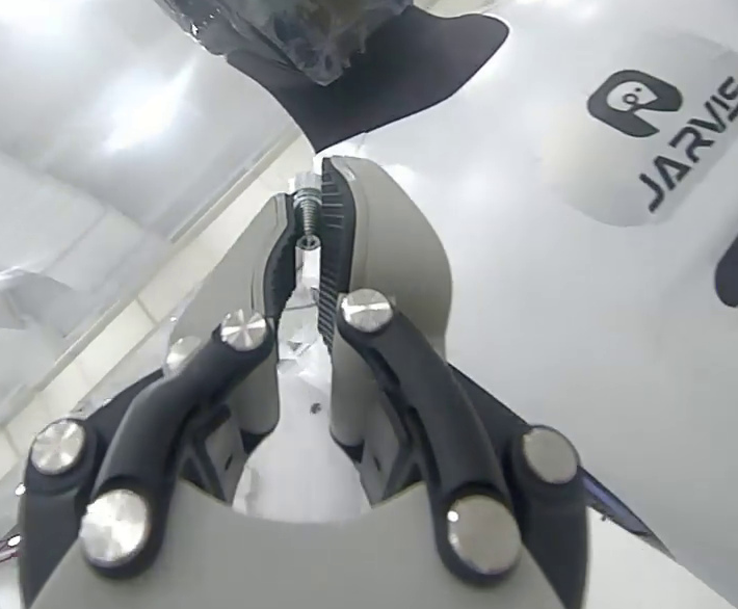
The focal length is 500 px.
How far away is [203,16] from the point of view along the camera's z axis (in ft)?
0.919

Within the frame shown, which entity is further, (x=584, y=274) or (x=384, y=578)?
(x=584, y=274)

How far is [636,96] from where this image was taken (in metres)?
0.211

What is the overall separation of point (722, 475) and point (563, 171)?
0.467 feet

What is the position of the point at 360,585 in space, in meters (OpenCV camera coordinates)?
(-0.001, 0.031, 0.064)

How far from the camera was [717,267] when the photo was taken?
0.694ft

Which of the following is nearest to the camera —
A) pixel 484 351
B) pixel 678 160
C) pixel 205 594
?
pixel 205 594

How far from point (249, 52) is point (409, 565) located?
31.9cm

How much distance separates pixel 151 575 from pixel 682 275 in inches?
8.29

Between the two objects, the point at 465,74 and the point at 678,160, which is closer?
the point at 678,160

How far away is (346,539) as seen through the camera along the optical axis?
0.067 meters

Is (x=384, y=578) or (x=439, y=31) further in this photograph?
(x=439, y=31)

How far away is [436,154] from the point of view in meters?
0.254

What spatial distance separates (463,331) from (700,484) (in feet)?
0.367

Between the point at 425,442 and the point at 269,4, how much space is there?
287mm

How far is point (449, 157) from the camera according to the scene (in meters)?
0.250

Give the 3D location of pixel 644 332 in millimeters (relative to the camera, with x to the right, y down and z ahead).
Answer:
(108, 8, 217)

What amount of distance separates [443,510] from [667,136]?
0.197 meters

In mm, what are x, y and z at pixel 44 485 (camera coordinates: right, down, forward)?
(-45, 26, 69)

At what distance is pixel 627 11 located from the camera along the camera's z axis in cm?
23.8

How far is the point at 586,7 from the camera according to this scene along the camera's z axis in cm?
25.2

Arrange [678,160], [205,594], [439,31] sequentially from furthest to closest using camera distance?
[439,31] → [678,160] → [205,594]

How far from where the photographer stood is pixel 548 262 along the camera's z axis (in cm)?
22.5
